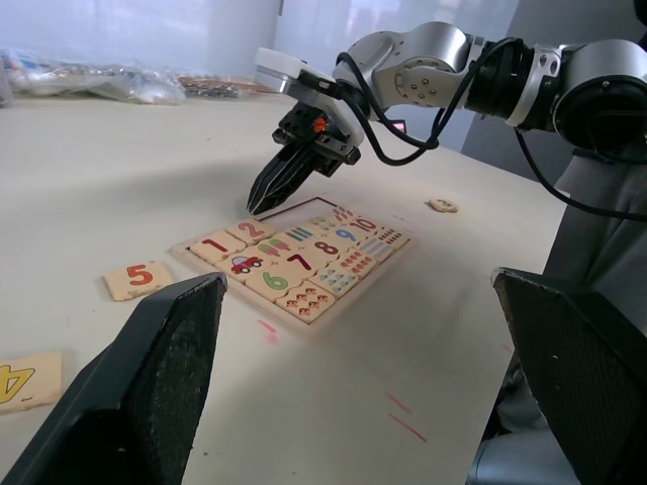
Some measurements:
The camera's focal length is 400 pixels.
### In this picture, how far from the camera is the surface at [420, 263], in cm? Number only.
36.0

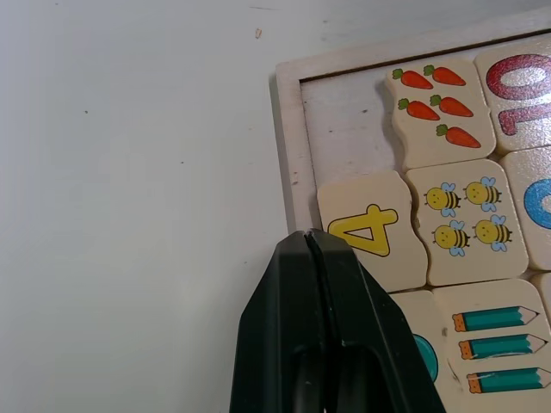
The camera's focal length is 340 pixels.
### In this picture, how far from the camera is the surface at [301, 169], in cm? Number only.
11.4

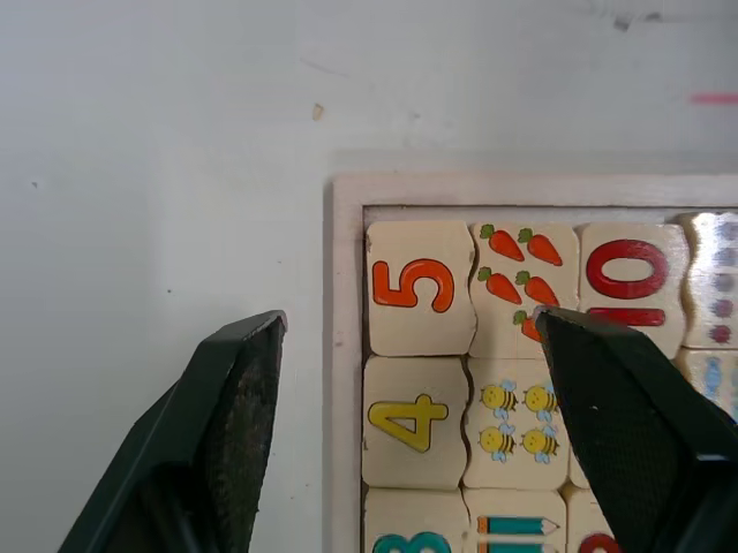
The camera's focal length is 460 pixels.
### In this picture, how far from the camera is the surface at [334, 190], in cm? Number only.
12.4

